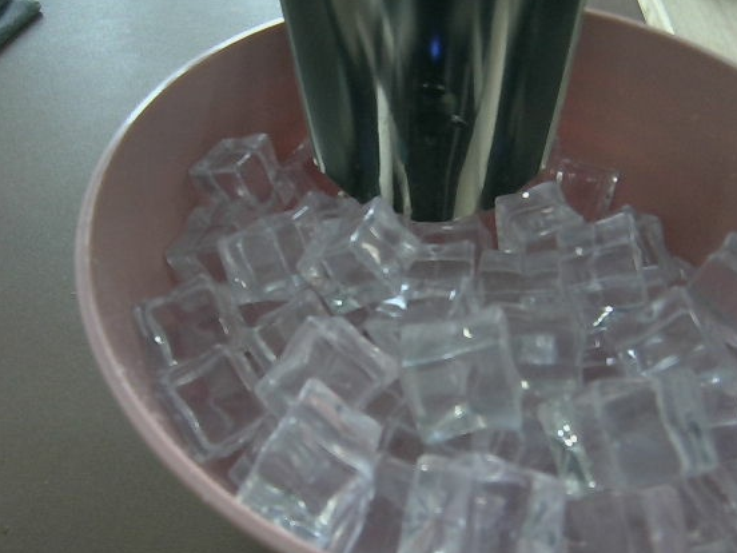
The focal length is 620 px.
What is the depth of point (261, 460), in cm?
12.7
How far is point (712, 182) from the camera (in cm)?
21.0
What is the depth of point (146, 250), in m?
0.178
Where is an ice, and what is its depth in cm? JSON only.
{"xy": [310, 480], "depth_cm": 12.7}
